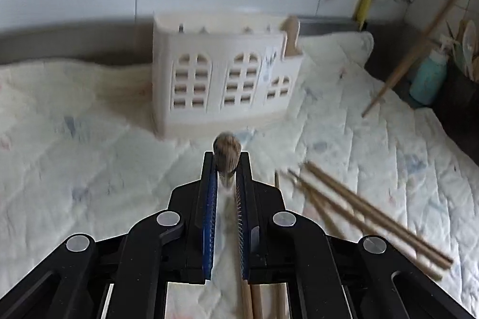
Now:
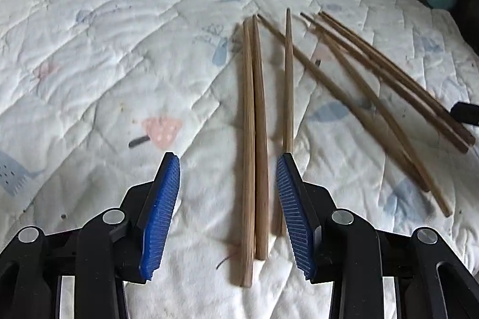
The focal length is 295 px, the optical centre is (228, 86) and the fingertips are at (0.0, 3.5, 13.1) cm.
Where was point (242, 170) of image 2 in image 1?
out of view
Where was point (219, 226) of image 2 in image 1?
out of view
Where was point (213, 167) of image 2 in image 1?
out of view
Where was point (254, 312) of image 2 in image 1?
out of view
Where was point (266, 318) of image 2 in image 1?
out of view
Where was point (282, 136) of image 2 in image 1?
[275, 315]
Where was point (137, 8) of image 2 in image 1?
[130, 185]
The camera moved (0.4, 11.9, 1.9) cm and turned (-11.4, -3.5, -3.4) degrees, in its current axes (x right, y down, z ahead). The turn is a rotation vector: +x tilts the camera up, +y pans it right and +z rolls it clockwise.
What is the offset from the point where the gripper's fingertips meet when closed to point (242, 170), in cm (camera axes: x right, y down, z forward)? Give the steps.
Same point in image 1: out of view, so can't triangulate
Depth: about 17.6 cm
Right of the camera: about 0.9 cm
Down from the camera: about 5.2 cm
Offset = (right, down, depth) - fingertips = (0.9, 5.2, 17.6) - (0.0, 3.5, 13.1) = (0.9, 1.7, 4.5) cm
Would the fingertips close on that exact spot? no
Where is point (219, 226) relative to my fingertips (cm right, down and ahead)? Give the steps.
Same point in image 1: out of view, so can't triangulate
Depth: about 14.9 cm
Right of the camera: about -0.5 cm
Down from the camera: about 7.7 cm
Offset = (right, down, depth) - fingertips = (-0.5, 7.7, 14.9) - (0.0, 3.5, 13.1) = (-0.5, 4.2, 1.8) cm
Would the fingertips close on that exact spot? no
